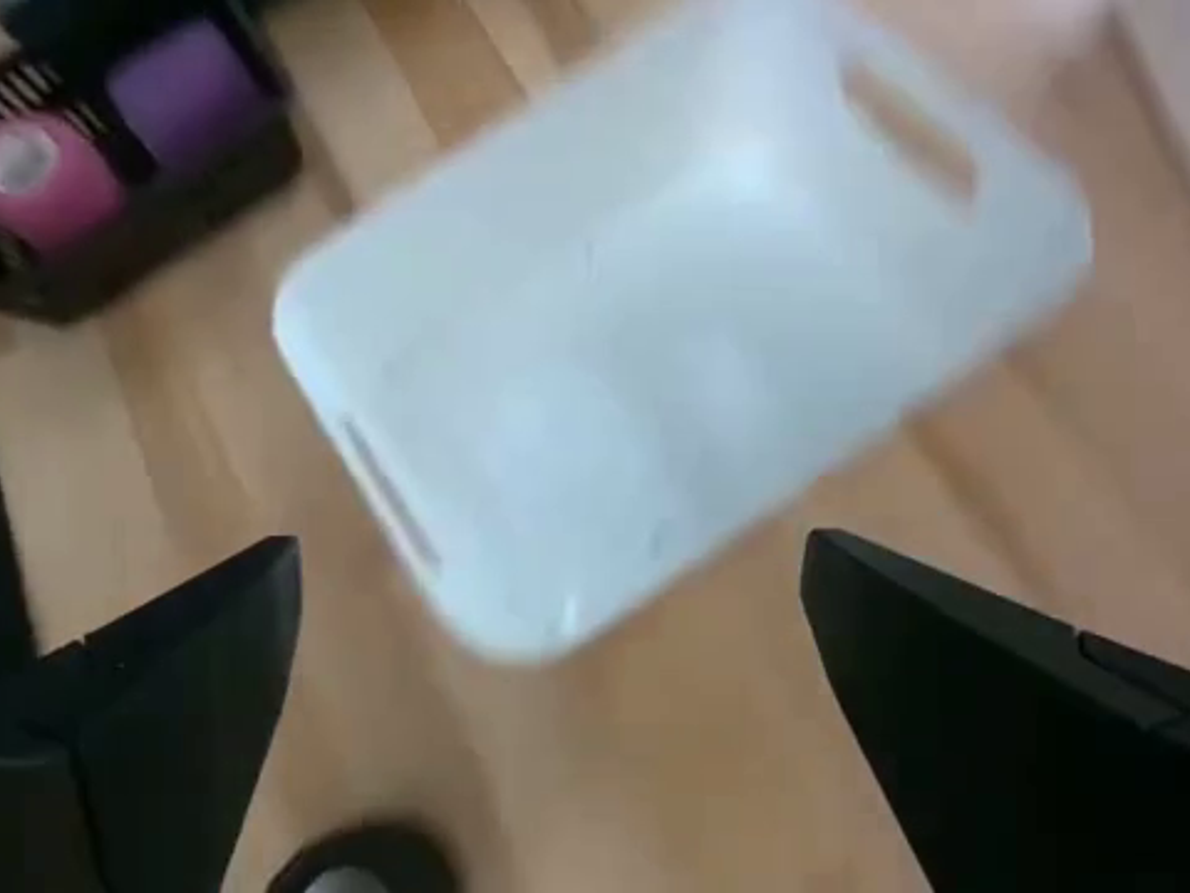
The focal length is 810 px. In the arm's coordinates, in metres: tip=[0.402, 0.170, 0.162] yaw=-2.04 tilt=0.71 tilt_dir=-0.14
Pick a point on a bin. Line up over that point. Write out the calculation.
Bin: pixel (675, 323)
Where the gripper would land: (666, 648)
Offset right in the picture ≈ 0.010 m
Offset up in the picture ≈ 0.117 m
Picture right, in the arm's axes = (cos(yaw), sin(yaw)) = (cos(-2.04), sin(-2.04)) = (-0.452, -0.892)
Picture up, in the arm's axes = (-sin(yaw), cos(yaw)) = (0.892, -0.452)
Move = offset right · picture right + offset up · picture up = 0.010 · (-0.452, -0.892) + 0.117 · (0.892, -0.452) = (0.100, -0.062) m
New position = tip + move = (0.402, 0.170) + (0.100, -0.062) = (0.502, 0.108) m
Distance to move = √(0.100² + (-0.062)²) = 0.118 m
Lined up before moving (within 0.02 m)? 0.118 ≥ 0.02, so no
